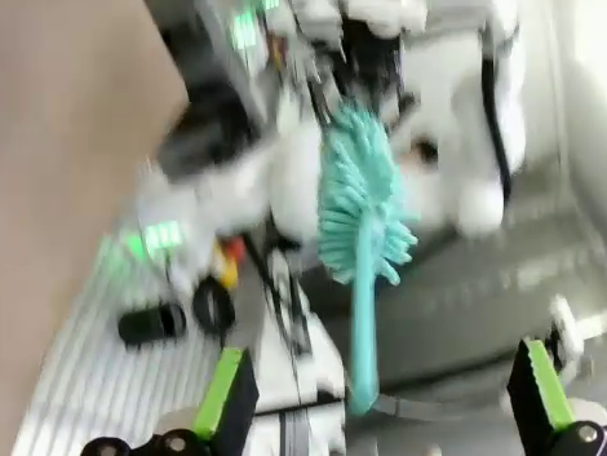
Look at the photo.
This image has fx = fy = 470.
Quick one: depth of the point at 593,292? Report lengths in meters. 2.65 meters
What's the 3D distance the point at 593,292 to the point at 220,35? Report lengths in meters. 2.70 meters
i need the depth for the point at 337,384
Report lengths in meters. 1.49 meters
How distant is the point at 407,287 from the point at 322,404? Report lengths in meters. 2.80 meters
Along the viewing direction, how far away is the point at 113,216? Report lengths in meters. 0.64 meters
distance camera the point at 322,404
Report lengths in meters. 0.63 meters
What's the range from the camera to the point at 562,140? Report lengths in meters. 3.62 meters
